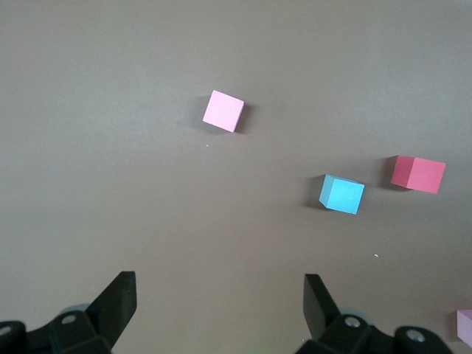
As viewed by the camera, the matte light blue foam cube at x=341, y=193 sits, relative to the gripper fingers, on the right.
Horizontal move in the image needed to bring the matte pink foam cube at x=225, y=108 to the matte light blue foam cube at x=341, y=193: right.
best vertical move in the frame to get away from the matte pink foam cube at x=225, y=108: down
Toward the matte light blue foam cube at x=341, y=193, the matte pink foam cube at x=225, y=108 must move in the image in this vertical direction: down.
